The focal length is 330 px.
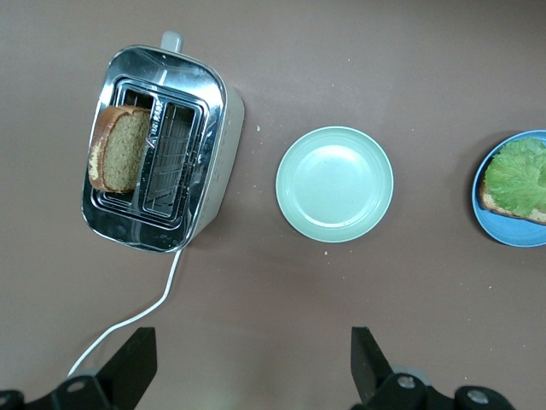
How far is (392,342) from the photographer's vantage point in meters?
0.636

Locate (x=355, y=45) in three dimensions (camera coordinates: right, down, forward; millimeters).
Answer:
(131, -268, 541)

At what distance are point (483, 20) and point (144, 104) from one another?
0.540m

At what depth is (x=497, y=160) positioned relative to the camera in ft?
1.773

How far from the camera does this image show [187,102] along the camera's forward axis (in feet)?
1.277

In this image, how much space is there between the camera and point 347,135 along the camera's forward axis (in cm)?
55.3

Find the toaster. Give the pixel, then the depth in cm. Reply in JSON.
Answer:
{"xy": [163, 145], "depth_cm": 41.9}

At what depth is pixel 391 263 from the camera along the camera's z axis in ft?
1.993

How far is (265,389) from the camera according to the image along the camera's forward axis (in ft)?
2.187

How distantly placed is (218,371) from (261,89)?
54.9 cm

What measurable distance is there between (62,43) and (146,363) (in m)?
0.625

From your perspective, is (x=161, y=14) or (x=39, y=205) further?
(x=39, y=205)

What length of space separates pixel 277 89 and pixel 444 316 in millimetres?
519

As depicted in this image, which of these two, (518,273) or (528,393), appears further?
(528,393)

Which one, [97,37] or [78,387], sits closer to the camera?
[78,387]

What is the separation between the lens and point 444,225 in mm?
591

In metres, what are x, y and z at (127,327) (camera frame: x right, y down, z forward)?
(-0.295, 0.236, 0.652)

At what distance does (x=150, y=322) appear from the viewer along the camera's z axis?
64.8cm
